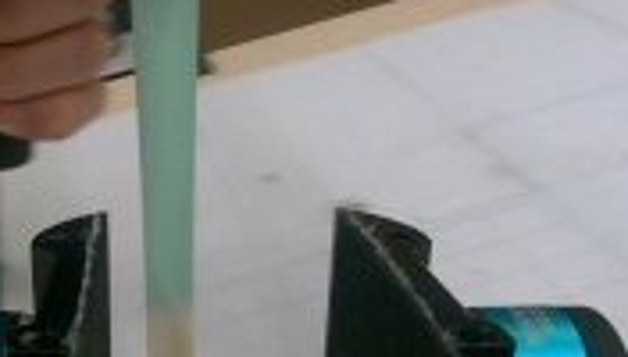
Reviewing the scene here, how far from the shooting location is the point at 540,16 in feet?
1.791

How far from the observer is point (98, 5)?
0.206 metres

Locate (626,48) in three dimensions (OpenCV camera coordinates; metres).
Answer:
(0.169, -0.071, 0.489)

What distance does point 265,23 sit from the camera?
6.550 feet

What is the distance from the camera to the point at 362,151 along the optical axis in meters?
0.422

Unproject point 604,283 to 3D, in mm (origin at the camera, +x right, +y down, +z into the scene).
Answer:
(106, 41, 318)

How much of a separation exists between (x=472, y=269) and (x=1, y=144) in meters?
0.197

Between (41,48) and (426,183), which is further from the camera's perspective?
(426,183)

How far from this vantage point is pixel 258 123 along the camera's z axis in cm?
46.5

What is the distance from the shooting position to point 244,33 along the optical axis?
6.521 ft

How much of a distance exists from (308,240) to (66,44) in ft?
0.586

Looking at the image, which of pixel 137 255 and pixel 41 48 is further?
pixel 137 255

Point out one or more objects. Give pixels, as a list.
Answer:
- spatula (165, 180)

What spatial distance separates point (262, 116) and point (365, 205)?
11.8 cm

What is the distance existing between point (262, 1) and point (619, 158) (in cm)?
165.8

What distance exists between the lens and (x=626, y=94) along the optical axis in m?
0.443

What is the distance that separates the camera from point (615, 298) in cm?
31.2
